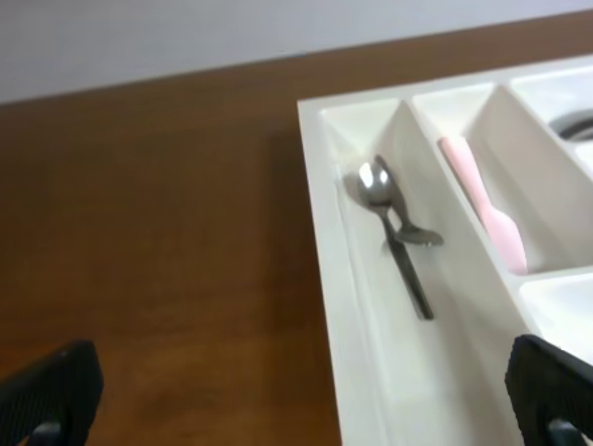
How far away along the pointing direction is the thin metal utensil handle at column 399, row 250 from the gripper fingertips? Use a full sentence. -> To be level with the thin metal utensil handle at column 399, row 250, the gripper must still advance 7.3 inches.
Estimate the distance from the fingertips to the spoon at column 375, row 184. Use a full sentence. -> The spoon at column 375, row 184 is located 10.0 inches from the end effector's fingertips.
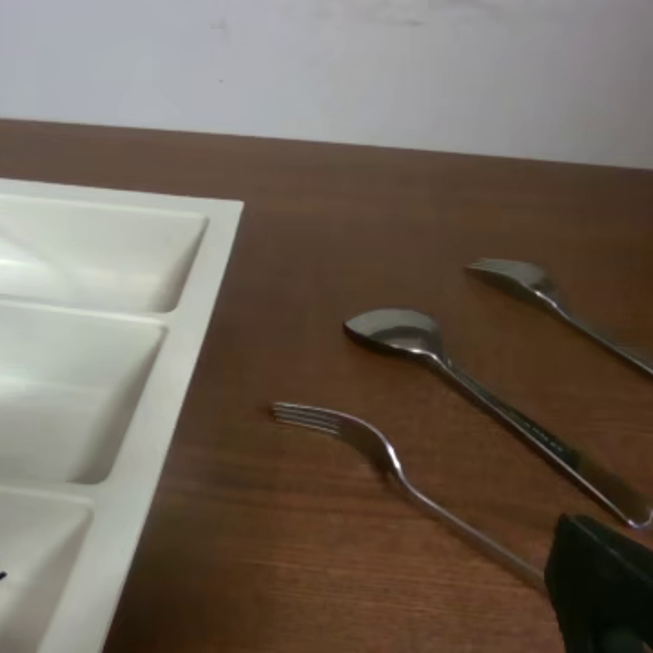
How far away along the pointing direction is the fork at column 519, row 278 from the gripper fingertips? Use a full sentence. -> To be level with the fork at column 519, row 278, the gripper must still advance 12.0 inches.
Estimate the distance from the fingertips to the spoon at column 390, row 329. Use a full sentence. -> The spoon at column 390, row 329 is located 10.8 inches from the end effector's fingertips.
